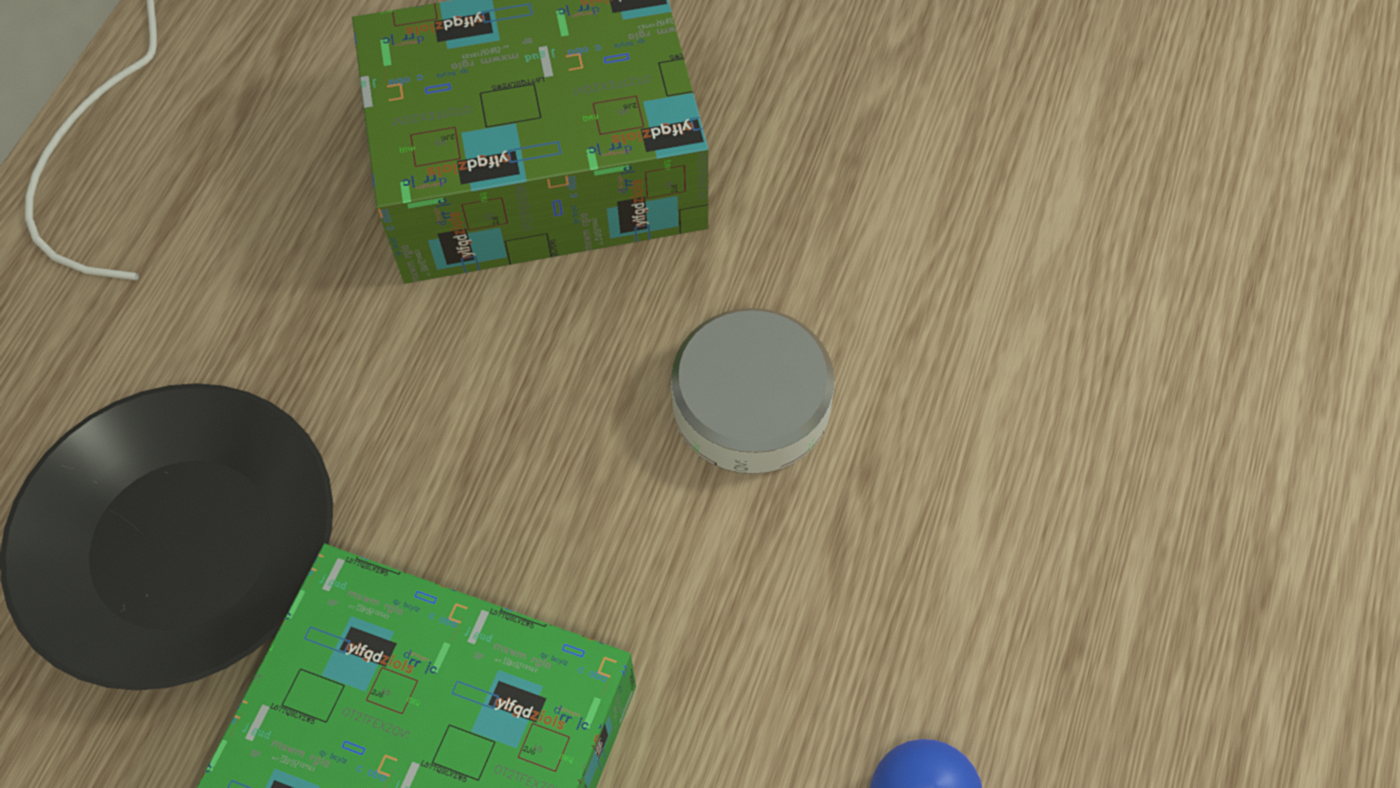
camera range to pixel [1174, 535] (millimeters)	727
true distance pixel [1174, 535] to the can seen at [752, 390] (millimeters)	229
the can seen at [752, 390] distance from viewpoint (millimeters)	728
